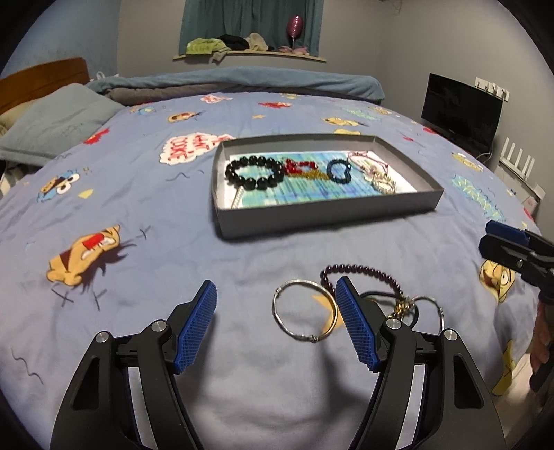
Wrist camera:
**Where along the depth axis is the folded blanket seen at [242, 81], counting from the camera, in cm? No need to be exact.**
94cm from the camera.

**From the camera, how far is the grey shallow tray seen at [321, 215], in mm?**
Around 205mm.

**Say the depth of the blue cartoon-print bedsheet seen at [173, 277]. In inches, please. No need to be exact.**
The depth is 6in.

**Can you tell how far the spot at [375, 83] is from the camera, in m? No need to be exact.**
It's about 1.02m away.

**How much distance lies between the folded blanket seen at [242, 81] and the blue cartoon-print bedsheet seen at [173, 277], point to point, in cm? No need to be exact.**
Somewhere around 115cm.

